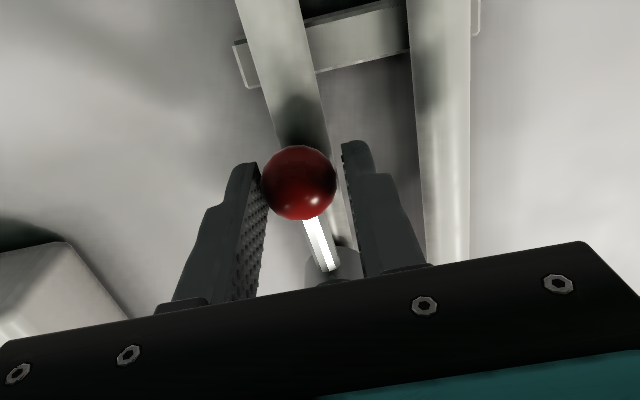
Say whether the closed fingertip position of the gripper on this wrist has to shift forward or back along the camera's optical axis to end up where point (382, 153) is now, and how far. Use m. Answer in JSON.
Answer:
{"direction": "forward", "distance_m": 0.041}

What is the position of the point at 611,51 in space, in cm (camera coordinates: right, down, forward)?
(13.4, -6.8, 16.9)

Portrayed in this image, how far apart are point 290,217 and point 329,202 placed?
0.02 meters

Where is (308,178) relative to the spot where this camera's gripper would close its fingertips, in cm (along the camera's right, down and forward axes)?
(0.3, 0.4, -2.3)

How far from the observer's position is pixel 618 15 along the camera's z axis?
0.527 ft

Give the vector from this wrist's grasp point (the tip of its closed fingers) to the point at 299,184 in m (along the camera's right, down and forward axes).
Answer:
(0.000, 0.006, -0.023)

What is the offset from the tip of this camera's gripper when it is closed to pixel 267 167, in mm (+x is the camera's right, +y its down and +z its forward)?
(-13, -1, -16)

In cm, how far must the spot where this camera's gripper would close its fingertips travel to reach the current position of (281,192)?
2.4

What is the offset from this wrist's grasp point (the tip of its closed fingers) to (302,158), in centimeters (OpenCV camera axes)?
(0.1, -0.4, -2.1)

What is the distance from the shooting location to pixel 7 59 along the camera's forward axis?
0.531ft

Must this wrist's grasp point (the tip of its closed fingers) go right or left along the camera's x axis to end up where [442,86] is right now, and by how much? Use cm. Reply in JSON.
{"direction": "right", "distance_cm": 5.3}

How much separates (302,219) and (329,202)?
12 millimetres

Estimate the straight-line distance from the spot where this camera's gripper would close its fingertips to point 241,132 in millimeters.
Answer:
51

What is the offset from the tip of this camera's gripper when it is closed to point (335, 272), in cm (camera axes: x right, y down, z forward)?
(1.4, 4.3, 0.9)

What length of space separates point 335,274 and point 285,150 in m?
0.06

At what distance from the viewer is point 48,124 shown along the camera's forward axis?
179 mm

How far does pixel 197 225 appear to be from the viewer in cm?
21.5

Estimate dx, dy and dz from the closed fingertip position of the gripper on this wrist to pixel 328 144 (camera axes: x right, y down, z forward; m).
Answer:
(0.011, -0.013, 0.006)

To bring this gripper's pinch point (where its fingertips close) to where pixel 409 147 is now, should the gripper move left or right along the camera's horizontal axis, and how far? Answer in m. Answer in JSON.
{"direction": "right", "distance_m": 0.054}

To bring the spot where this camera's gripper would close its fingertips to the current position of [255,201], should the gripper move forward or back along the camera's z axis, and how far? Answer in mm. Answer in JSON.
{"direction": "back", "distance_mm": 19}
